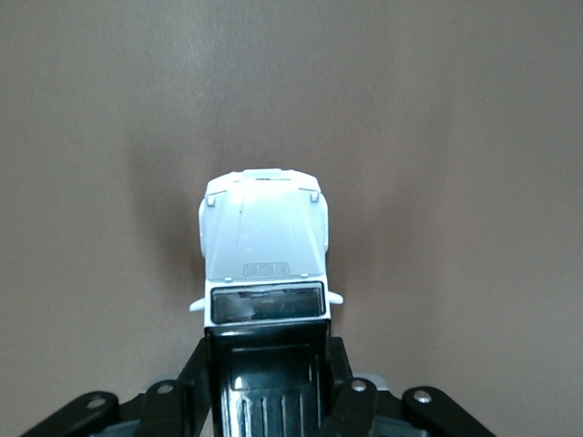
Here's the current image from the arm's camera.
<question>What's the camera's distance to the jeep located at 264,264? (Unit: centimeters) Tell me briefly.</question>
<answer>Looks like 12.4 centimeters.</answer>
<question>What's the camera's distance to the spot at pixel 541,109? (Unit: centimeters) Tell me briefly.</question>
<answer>Looks like 16.3 centimeters.</answer>
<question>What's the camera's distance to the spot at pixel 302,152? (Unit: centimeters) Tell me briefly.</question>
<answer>Looks like 15.5 centimeters.</answer>
